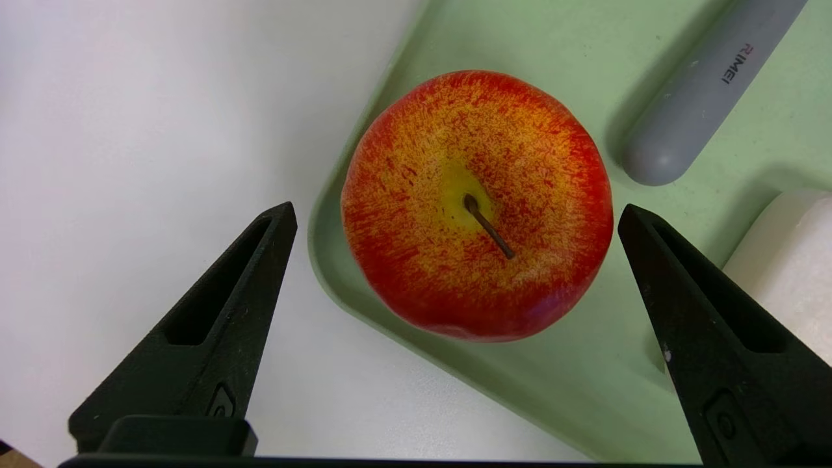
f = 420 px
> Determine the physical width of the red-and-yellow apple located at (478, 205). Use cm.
Approximately 6.8 cm.
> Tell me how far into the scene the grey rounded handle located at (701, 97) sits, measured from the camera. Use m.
I'd estimate 0.139 m.
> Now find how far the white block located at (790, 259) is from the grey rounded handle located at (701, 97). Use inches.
Somewhere around 2.4 in.
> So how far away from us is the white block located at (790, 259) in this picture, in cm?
Maybe 13.6 cm.
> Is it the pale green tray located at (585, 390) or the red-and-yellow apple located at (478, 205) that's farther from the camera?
That would be the pale green tray.
